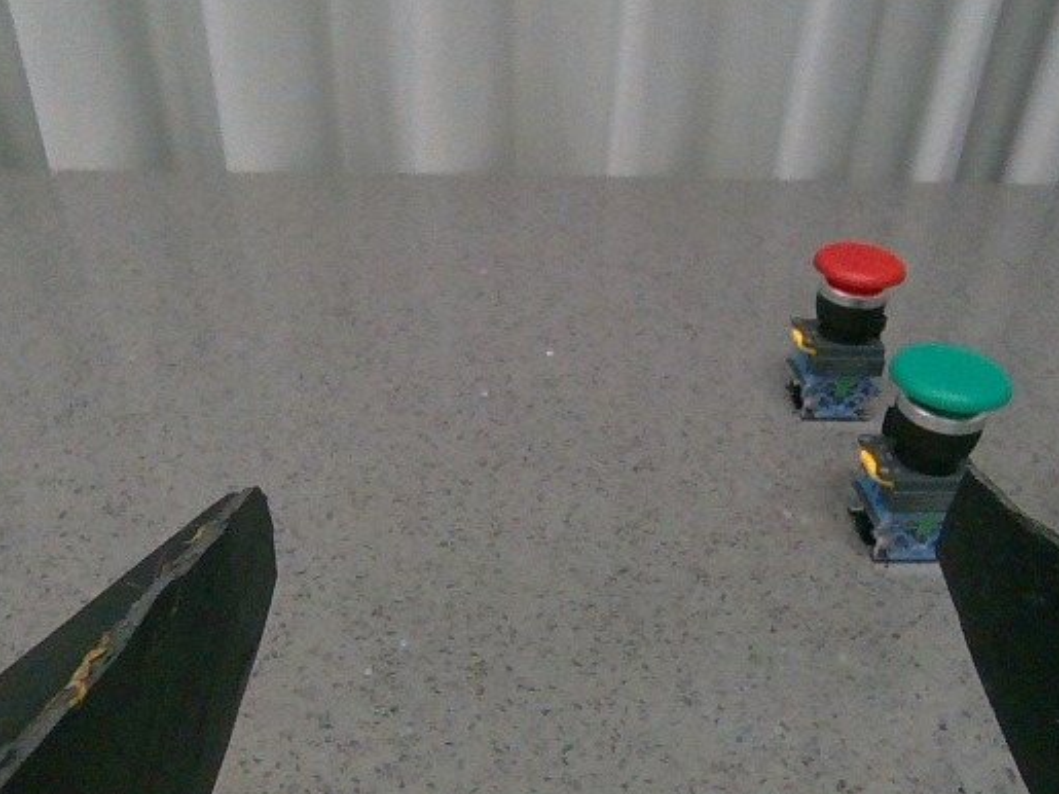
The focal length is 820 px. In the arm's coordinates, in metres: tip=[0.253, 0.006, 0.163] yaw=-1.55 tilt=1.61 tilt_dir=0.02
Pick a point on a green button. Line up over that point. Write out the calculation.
Green button: pixel (930, 472)
Spot straight below the gripper: below the picture
Gap right in the picture: about 0.138 m
Gap up in the picture: about 0.150 m
Picture right, in the arm's axes = (cos(yaw), sin(yaw)) = (cos(-1.55), sin(-1.55)) = (0.021, -1.000)
Picture up, in the arm's axes = (-sin(yaw), cos(yaw)) = (1.000, 0.021)
Move = gap right * picture right + gap up * picture up = 0.138 * (0.021, -1.000) + 0.150 * (1.000, 0.021) = (0.153, -0.135) m
Goal = tip + move = (0.253, 0.006) + (0.153, -0.135) = (0.406, -0.129) m
Distance to move = sqrt(0.153^2 + (-0.135)^2) = 0.204 m
Lined up to begin with (within 0.02 m)? 0.204 >= 0.02, so no
